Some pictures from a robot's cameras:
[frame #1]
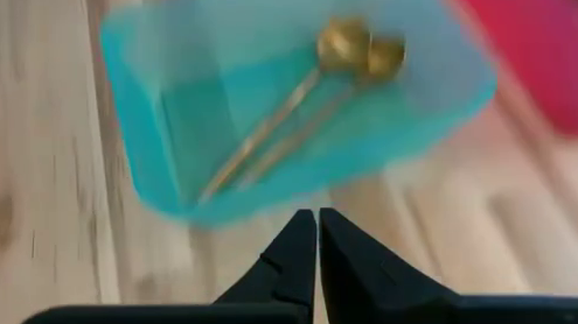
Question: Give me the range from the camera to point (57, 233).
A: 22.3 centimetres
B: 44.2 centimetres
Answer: A

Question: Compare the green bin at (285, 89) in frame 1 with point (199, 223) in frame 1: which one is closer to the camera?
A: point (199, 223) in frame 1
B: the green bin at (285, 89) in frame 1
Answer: A

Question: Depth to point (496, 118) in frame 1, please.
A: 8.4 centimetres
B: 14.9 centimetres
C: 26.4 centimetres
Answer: C

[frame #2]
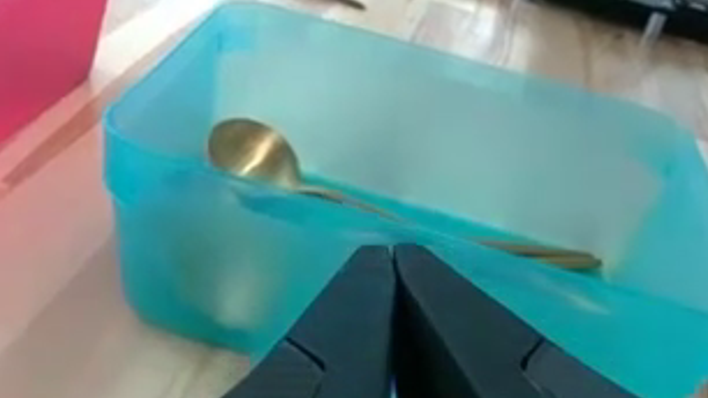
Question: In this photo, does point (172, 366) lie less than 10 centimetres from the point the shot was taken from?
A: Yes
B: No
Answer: B

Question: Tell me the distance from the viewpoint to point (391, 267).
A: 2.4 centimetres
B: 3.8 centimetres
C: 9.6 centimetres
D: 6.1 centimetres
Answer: C

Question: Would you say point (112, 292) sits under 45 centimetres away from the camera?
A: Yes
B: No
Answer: A

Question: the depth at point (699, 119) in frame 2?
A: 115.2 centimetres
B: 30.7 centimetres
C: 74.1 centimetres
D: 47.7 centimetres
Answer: D

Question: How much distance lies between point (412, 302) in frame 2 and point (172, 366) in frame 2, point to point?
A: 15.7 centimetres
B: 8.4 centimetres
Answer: A

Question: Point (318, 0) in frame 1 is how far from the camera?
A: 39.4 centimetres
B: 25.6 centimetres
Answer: B

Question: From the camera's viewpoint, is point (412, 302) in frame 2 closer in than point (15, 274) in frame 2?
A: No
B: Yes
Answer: B

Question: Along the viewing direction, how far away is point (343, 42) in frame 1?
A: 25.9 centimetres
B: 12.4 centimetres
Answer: A

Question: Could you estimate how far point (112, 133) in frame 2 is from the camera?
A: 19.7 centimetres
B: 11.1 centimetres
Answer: A

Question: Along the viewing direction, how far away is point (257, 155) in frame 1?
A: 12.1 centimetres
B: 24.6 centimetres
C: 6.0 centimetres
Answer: B

